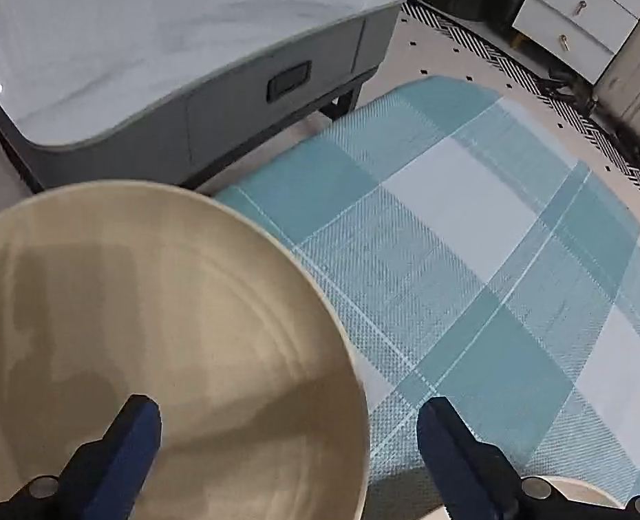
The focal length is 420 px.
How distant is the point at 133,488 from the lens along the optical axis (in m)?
0.08

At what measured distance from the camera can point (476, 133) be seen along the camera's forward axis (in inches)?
10.22

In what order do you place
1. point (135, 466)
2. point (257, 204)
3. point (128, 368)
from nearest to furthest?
point (135, 466) → point (128, 368) → point (257, 204)

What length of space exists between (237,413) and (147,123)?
0.979 ft

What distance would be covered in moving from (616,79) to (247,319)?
1445 mm

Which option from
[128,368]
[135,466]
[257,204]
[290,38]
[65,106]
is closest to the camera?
[135,466]

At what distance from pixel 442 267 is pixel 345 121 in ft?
0.33

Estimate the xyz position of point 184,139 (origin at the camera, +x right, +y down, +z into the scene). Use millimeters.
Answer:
(-138, -127, 415)

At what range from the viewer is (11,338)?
14.1cm

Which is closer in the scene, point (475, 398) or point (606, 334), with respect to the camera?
point (475, 398)

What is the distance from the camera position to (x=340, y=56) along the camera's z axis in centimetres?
53.9

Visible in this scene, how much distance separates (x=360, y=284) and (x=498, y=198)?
0.361 ft

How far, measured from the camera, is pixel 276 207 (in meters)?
0.20

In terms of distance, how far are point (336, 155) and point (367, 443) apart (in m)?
0.15

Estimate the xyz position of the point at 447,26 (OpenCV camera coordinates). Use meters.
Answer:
(0.438, -0.788, 1.225)

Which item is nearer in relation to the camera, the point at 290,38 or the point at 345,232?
the point at 345,232

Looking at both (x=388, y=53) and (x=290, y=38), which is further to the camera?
(x=388, y=53)

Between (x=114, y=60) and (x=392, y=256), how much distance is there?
1.172ft

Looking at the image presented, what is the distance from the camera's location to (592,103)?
1128 mm

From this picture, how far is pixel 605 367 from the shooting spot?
0.19m

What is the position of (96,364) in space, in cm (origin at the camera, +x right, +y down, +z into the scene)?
(-8.8, 4.1, 14.8)

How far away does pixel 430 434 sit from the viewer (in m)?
0.10

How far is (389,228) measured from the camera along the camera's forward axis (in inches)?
8.12
